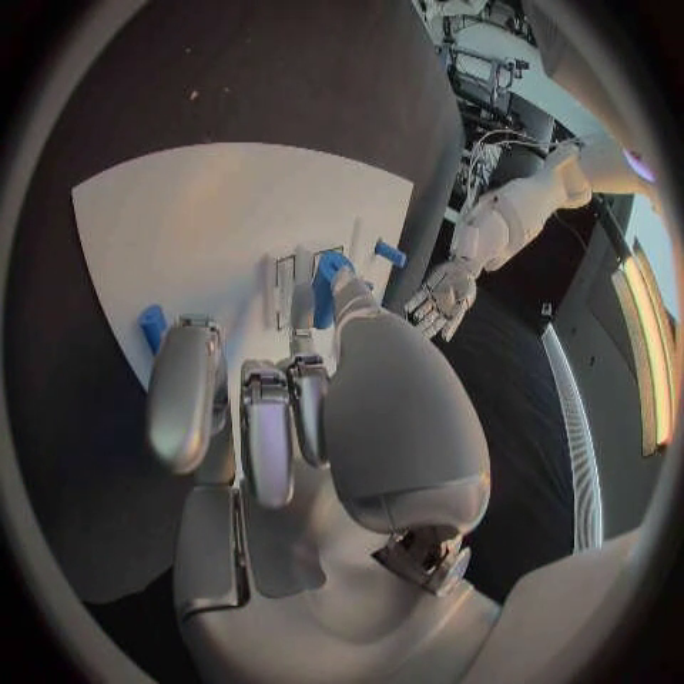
<question>Point (312, 185) is how far from the camera (centimeters)? Roughly is fine. Tell me briefly.</question>
<answer>From the lens, point (312, 185) is about 14 centimeters away.</answer>
<question>I wonder if point (272, 133) is further away from the camera than point (319, 158).</question>
<answer>Nope.</answer>
<question>How much distance separates the camera from point (281, 312) (centimeters)? Roughly is fine. Answer in a sentence.</question>
<answer>Relative to the camera, point (281, 312) sits at a depth of 16 centimeters.</answer>
<question>So how far away from us is point (244, 232) in this picture (centimeters)? Roughly is fine. Tell me briefly.</question>
<answer>The distance from the camera to point (244, 232) is 11 centimeters.</answer>
<question>Depth to point (503, 338), please. (in centimeters) Roughly is fine. Tell me briefly.</question>
<answer>Judging by eye, point (503, 338) is 151 centimeters from the camera.</answer>
